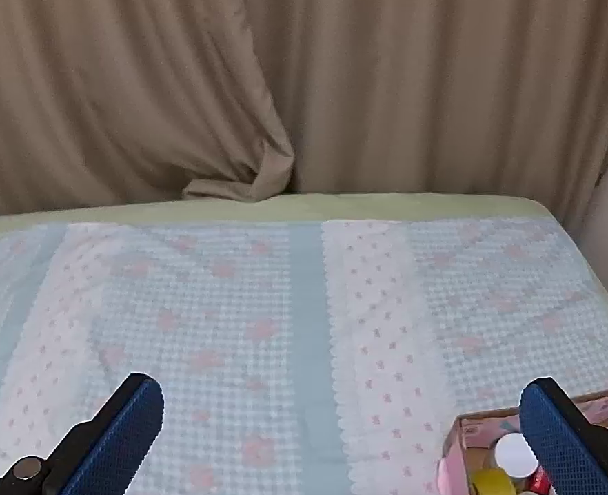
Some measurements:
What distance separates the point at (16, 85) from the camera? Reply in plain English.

31.3 inches, roughly.

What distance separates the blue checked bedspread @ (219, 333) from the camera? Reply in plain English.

26.4 inches, roughly.

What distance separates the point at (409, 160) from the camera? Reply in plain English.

38.3 inches, roughly.

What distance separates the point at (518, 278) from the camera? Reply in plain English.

29.3 inches, roughly.

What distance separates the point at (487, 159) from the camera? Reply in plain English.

39.1 inches, roughly.

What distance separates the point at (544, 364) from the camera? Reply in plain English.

23.5 inches, roughly.

